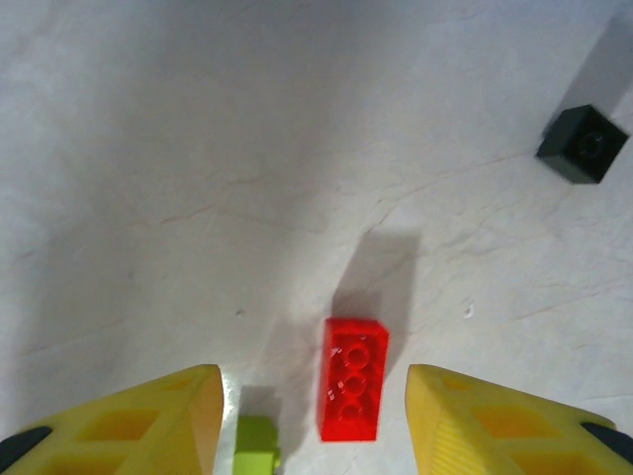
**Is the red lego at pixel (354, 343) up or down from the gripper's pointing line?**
Down

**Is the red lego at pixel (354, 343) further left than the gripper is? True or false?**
False

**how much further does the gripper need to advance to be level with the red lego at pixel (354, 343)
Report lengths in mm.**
91mm

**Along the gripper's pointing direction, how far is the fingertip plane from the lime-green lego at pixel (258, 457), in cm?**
5.8cm

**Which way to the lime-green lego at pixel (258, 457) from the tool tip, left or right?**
Left

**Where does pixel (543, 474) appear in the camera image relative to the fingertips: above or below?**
Below

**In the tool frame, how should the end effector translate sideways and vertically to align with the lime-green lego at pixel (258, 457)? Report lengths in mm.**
Left 27mm, then down 111mm

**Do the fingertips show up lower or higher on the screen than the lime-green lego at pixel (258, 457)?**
Higher

